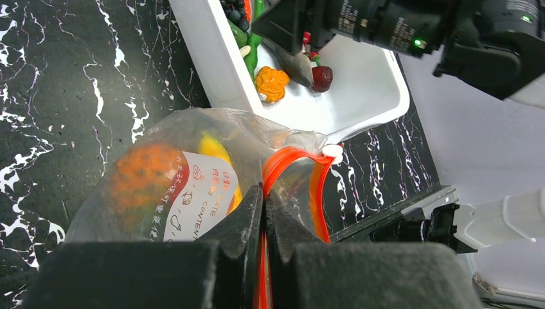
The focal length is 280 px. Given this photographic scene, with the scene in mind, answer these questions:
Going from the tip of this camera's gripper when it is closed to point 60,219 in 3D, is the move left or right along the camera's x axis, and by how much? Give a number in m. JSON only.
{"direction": "left", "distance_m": 0.227}

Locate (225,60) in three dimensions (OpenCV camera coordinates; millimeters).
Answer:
(-47, -109, 315)

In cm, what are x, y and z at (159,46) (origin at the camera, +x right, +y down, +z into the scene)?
(-16.0, -16.4, 40.6)

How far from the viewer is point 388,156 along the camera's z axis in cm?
65.1

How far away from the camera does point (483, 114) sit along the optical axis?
681mm

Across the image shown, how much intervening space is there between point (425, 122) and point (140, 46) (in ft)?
2.384

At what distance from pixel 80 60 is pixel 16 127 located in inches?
4.27

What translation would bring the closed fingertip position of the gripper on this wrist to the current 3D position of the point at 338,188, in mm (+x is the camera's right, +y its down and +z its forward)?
(140, 43, 391)

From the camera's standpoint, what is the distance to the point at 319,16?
0.284m

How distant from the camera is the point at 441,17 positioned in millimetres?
239

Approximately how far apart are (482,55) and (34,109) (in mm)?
451

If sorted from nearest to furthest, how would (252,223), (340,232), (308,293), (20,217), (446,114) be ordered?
(308,293)
(252,223)
(20,217)
(340,232)
(446,114)

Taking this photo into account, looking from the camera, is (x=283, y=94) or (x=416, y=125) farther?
(x=416, y=125)

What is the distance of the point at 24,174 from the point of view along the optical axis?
0.295 metres

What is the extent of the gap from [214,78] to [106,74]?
0.467ft

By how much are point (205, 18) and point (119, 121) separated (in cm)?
17.0

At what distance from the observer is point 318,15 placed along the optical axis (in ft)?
0.934

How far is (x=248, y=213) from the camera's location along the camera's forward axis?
0.340 feet

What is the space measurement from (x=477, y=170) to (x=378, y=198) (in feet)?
1.103

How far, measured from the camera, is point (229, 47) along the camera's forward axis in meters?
0.297

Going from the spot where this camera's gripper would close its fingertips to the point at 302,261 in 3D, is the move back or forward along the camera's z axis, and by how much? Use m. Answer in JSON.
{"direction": "back", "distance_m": 0.116}

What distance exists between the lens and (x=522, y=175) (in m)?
0.646

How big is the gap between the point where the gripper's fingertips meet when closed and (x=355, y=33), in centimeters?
21.9

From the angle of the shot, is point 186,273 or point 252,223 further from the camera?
point 252,223

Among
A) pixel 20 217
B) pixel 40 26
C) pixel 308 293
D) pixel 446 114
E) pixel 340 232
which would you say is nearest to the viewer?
pixel 308 293

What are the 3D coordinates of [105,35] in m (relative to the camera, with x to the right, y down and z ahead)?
(-0.218, -0.164, 0.369)

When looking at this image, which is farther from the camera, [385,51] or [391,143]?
[391,143]
